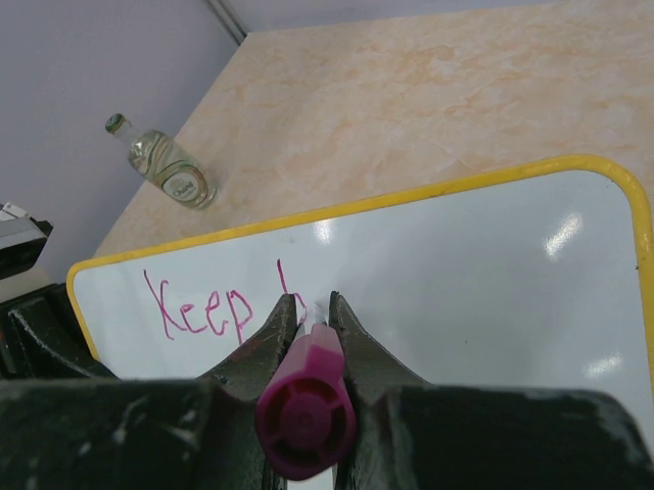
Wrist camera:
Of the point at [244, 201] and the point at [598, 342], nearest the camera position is the point at [598, 342].
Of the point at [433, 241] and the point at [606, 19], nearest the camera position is the point at [433, 241].
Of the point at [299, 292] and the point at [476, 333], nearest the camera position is the point at [476, 333].
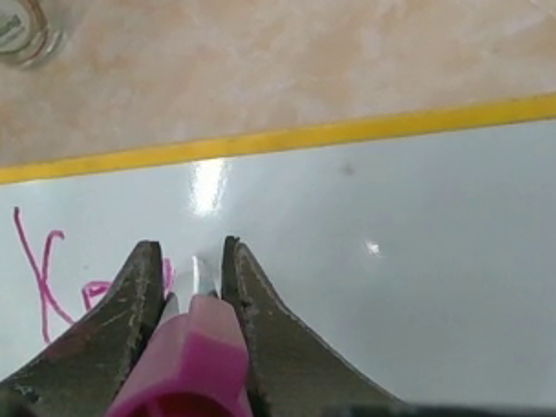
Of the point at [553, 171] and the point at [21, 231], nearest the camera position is the point at [553, 171].
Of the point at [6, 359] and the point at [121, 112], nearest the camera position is the point at [6, 359].
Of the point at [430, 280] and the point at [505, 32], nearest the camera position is the point at [430, 280].
